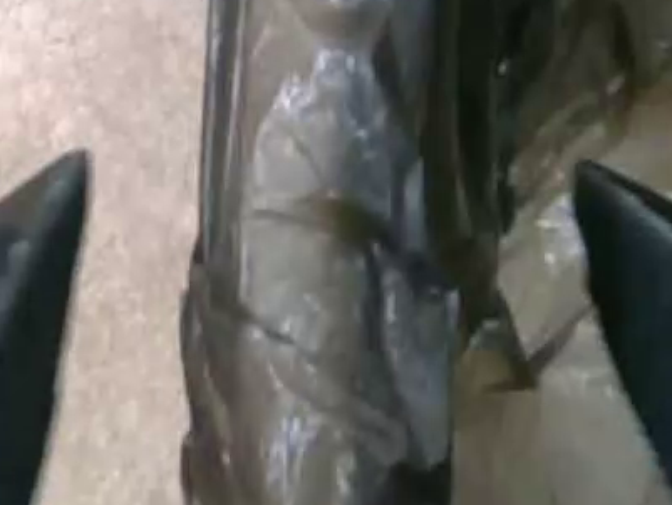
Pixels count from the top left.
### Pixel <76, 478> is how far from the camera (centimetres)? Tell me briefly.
From where the picture was taken, pixel <76, 478> is about 28.7 centimetres away.

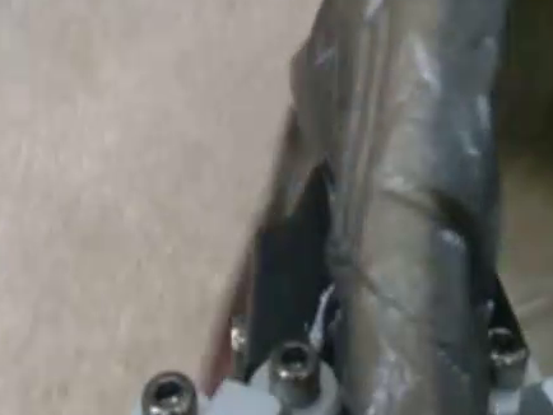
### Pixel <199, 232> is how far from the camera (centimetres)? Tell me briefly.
From where the picture was taken, pixel <199, 232> is about 37.3 centimetres away.

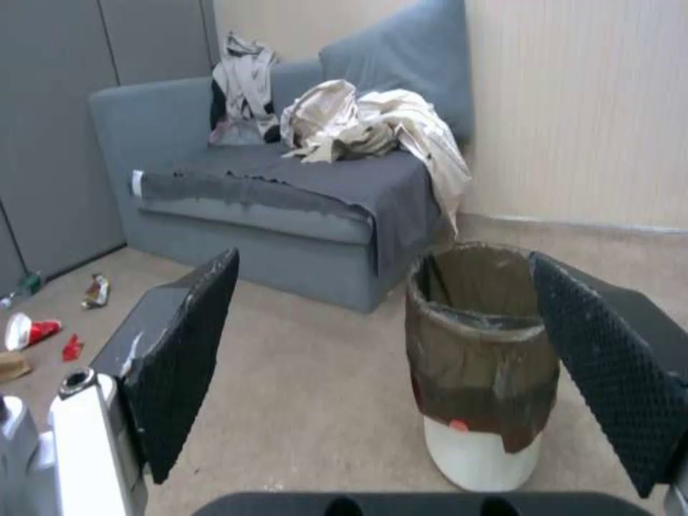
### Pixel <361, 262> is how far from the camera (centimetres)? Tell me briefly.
From where the picture was taken, pixel <361, 262> is about 97.0 centimetres away.

